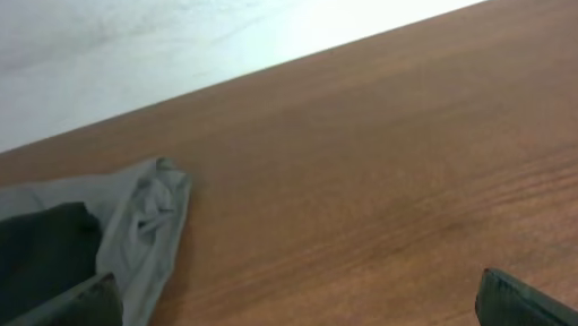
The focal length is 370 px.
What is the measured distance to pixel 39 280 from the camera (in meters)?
0.268

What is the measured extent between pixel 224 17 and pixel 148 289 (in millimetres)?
422

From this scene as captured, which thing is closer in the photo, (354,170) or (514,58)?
(354,170)

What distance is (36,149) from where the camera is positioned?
59.2 cm

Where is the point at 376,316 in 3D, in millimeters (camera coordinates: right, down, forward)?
(62, 108, 257)

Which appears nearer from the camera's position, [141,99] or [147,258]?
[147,258]

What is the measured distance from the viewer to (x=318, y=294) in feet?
0.921

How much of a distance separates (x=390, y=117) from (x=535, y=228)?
0.201 metres

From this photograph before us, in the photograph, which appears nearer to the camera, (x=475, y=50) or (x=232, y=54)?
(x=475, y=50)

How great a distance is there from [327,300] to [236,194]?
16.0 centimetres

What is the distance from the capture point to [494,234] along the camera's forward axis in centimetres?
28.2

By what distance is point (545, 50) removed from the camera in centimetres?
46.1

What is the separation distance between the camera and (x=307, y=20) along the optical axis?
1.941 feet

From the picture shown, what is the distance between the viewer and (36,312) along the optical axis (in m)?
0.073

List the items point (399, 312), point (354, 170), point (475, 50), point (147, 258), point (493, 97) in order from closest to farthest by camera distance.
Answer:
1. point (399, 312)
2. point (147, 258)
3. point (354, 170)
4. point (493, 97)
5. point (475, 50)

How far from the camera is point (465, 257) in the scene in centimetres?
27.3

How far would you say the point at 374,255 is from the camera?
0.295 meters

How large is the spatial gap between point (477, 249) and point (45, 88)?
62.5cm

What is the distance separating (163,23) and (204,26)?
0.194 feet

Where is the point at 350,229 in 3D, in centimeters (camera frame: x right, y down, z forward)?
(5.4, 5.8, 32.1)

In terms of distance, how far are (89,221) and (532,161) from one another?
406 mm

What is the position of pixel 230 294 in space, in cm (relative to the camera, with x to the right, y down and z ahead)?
(-4.7, 10.7, 30.0)

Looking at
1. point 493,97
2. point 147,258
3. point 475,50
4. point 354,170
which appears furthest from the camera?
point 475,50
